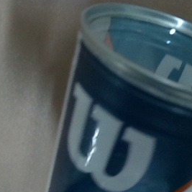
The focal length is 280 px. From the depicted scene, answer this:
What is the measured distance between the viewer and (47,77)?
15.7 centimetres

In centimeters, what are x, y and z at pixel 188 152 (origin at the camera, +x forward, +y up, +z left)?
(9.7, -2.0, -3.3)

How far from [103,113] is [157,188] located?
0.122 ft

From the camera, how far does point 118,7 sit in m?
0.13

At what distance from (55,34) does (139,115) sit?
7.4cm

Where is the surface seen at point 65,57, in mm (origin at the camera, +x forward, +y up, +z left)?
(150, 20, 15)

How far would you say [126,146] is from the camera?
95mm

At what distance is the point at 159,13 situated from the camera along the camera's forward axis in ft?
0.43

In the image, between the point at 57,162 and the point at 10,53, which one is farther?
the point at 10,53

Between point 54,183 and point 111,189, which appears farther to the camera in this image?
point 54,183

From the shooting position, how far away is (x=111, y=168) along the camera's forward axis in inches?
3.98

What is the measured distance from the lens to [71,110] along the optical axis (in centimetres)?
10.7

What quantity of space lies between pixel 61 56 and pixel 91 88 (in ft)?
0.20

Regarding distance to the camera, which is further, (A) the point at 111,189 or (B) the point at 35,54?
(B) the point at 35,54

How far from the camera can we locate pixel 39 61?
152 millimetres

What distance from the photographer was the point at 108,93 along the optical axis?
0.294 ft

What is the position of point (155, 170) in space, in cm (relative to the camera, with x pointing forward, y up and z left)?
(9.8, -2.7, -2.2)

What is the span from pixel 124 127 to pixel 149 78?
19 mm

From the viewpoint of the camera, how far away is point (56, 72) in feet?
0.51

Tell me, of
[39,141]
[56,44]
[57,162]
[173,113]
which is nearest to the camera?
[173,113]

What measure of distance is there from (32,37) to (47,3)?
1.9 cm

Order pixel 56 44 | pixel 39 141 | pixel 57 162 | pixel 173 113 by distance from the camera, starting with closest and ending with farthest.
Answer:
1. pixel 173 113
2. pixel 57 162
3. pixel 56 44
4. pixel 39 141

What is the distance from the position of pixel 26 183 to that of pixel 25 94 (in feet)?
0.25
